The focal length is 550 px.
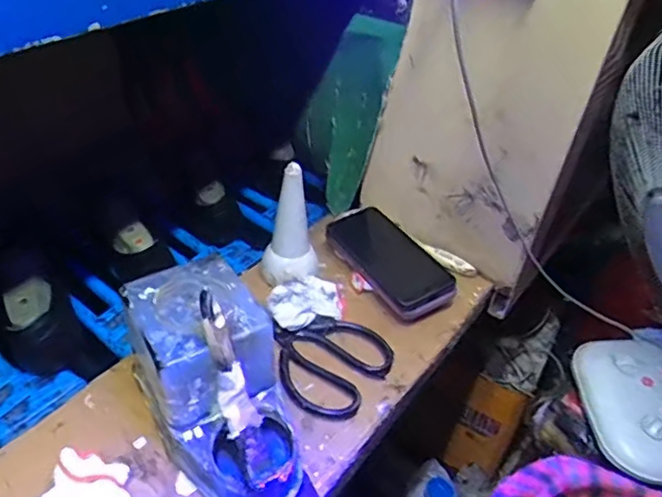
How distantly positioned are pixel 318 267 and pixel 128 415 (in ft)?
0.875

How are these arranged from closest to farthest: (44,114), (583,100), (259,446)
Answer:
(259,446) < (583,100) < (44,114)

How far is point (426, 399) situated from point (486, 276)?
497mm

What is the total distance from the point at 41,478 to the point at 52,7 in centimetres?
36.7

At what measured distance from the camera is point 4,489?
0.434 metres

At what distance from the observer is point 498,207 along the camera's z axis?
628mm

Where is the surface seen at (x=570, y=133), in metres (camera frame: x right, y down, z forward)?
(0.225, -0.108, 0.541)

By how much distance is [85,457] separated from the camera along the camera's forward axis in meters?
0.451

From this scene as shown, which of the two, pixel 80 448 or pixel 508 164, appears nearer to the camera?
pixel 80 448

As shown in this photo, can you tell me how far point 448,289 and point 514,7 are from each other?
287 millimetres

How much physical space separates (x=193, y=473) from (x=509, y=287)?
16.73 inches

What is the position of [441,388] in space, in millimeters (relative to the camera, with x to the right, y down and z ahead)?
(213, 271, 1089)

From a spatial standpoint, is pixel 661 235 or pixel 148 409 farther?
pixel 661 235

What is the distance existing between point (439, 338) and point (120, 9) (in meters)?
0.437

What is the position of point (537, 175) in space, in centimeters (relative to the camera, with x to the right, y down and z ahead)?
(21.1, -7.5, 58.5)

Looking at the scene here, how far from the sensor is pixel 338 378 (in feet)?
1.770

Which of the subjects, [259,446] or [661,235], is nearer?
[259,446]

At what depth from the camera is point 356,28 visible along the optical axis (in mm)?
619

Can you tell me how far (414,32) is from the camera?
0.583 meters

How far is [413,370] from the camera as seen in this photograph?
56.3cm

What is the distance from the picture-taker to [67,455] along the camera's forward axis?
431 mm

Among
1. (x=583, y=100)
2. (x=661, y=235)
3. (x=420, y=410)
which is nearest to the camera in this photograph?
(x=583, y=100)

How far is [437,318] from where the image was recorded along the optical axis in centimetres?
62.0
